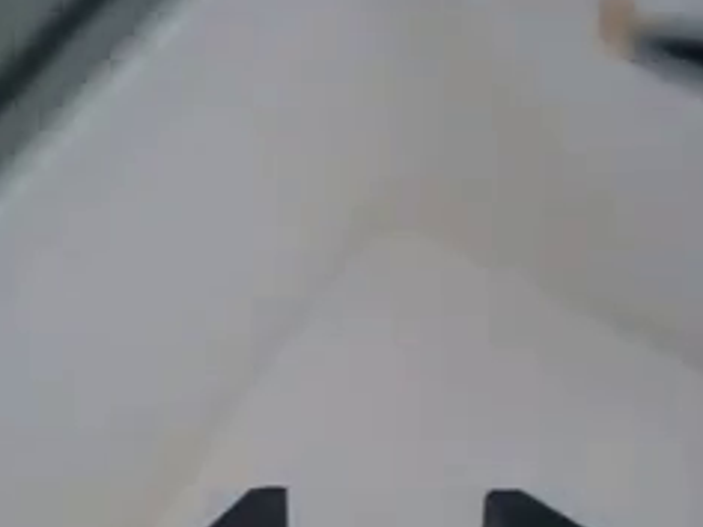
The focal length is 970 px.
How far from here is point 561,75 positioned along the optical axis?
405 millimetres

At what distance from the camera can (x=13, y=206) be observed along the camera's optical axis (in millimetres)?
294

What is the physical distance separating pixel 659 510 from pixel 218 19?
0.288 meters

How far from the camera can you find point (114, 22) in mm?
1792

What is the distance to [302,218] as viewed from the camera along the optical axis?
46.0 centimetres

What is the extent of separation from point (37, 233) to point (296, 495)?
0.202 m

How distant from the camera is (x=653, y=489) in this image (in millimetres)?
444

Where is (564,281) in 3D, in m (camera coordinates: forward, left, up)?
(0.495, -0.107, -0.010)

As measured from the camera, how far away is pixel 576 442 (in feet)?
1.508

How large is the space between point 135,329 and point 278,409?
0.399 ft

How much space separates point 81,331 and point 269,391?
0.153m

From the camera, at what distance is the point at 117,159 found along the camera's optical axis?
0.331 m

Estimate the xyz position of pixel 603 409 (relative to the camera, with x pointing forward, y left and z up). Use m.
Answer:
(0.468, -0.121, -0.071)

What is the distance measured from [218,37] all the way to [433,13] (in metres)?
0.106

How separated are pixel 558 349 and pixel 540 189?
84 millimetres

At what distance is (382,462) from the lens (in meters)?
0.459

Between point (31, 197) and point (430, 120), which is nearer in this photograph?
point (31, 197)

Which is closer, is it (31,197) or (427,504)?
(31,197)

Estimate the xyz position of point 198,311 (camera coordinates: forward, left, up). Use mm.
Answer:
(413, 66, -21)

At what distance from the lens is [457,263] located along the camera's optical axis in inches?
20.35

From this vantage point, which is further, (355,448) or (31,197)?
(355,448)
